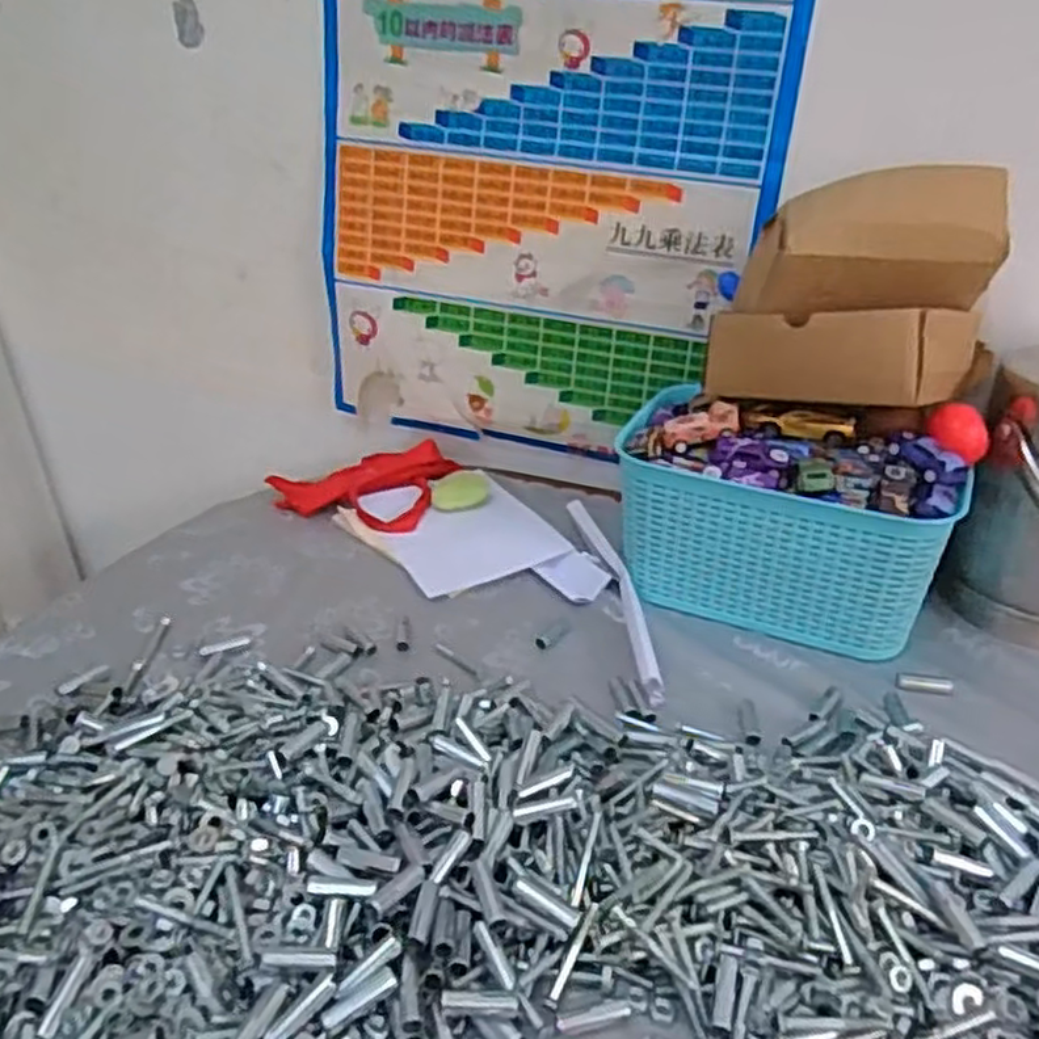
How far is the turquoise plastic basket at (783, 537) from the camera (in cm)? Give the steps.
Edges: (615, 439), (947, 545)
Real size ≈ 30.5 cm
Size in pixels = sqrt((947 - 615)^2 + (545 - 439)^2) = 349 px
Focal length ≈ 920 px
Depth = focal length * real size / size in pixels = 920 * 30.5 / 349 = 80.4 cm
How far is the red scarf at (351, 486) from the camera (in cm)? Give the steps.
Edges: (280, 507), (460, 467)
Real size ≈ 20.0 cm
Size in pixels = sqrt((460 - 280)^2 + (507 - 467)^2) = 184 px
Depth = focal length * real size / size in pixels = 920 * 20.0 / 184 = 100.0 cm
